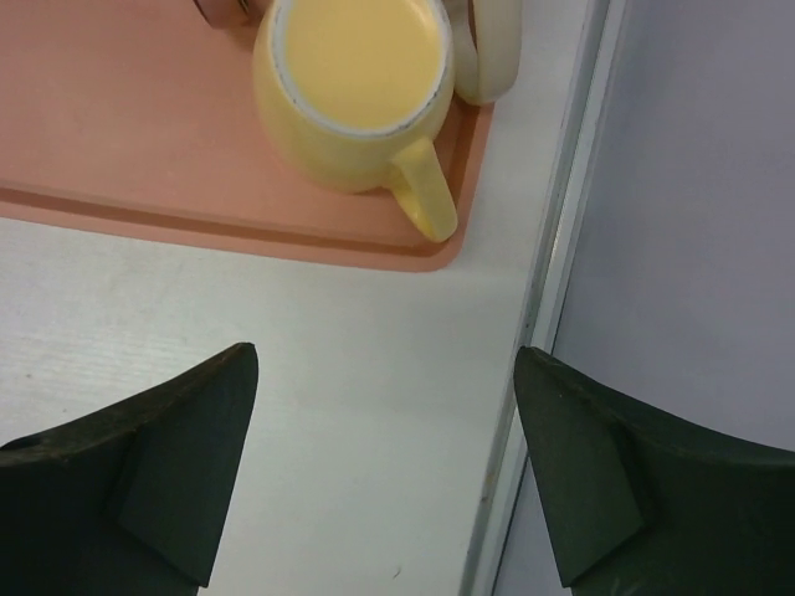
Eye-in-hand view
Query: If the camera pans left, will the pink tray at (131, 133) drift toward the middle of the frame?
Result: yes
Query: If only the left half of the picture were blacked out, would the pink tray at (131, 133) be mostly blacked out too?
Result: yes
